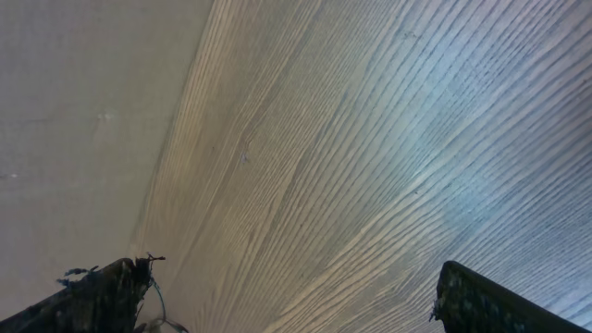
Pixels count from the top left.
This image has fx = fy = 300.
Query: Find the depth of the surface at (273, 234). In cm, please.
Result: Roughly 45.8 centimeters.
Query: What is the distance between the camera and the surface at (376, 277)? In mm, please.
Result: Roughly 371 millimeters.
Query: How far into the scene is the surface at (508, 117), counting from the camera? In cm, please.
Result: Approximately 26.8 centimeters.
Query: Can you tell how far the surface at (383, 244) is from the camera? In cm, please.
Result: Its depth is about 35.8 centimeters.
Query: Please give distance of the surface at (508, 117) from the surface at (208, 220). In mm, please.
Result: About 465 millimeters, straight-line.
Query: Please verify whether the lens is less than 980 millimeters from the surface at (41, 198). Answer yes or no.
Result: Yes
